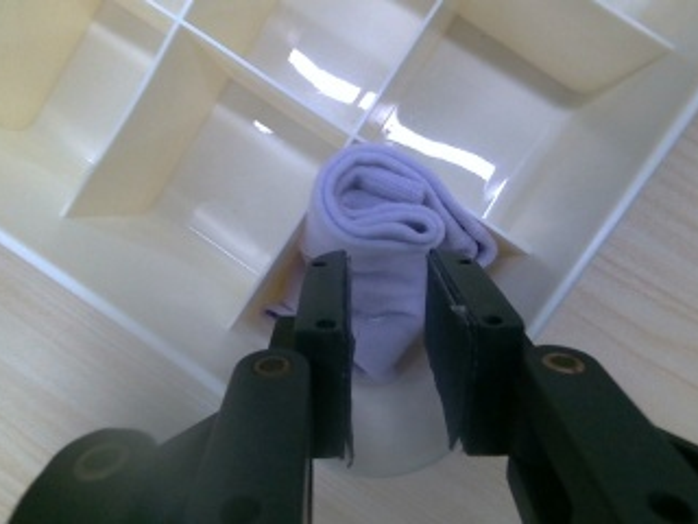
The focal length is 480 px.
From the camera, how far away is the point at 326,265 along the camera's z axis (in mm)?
92

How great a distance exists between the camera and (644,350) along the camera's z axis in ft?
0.577

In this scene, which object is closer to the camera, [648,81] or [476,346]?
[476,346]

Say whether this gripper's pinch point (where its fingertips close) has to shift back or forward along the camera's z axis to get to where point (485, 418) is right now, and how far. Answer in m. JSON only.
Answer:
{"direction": "back", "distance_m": 0.036}

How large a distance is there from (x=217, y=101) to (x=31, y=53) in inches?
2.47

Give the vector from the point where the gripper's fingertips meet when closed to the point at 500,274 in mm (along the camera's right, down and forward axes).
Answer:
(36, -3, 26)

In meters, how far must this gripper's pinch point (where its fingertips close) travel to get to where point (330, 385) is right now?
0.042

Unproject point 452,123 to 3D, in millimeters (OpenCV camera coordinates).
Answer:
(37, -50, 171)

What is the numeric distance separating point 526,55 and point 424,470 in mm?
157

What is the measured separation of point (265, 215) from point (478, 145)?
0.269 ft

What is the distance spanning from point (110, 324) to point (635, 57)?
7.84 inches

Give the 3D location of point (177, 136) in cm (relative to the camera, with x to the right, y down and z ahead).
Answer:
(-5.9, -4.4, 16.4)

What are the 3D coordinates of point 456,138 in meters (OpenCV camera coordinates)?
(0.039, -0.045, 0.171)

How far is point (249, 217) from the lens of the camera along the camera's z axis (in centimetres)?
17.7

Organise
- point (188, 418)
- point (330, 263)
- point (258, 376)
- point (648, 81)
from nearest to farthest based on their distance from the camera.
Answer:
point (258, 376), point (330, 263), point (648, 81), point (188, 418)

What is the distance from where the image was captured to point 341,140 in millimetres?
148

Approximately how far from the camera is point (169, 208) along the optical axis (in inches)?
7.02

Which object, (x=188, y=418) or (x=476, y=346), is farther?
(x=188, y=418)

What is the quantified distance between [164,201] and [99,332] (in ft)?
0.193

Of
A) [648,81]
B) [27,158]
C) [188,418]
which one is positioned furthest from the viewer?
[188,418]

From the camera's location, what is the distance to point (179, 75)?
0.141m

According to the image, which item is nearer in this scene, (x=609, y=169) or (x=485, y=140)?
(x=609, y=169)

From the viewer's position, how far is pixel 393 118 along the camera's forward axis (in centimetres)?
17.2

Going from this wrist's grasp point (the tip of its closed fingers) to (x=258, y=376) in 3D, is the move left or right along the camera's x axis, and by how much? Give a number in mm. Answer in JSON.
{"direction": "left", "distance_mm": 21}

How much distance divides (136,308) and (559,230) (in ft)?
0.340

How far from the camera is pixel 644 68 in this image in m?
0.131

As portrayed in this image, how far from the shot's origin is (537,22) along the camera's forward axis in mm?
144
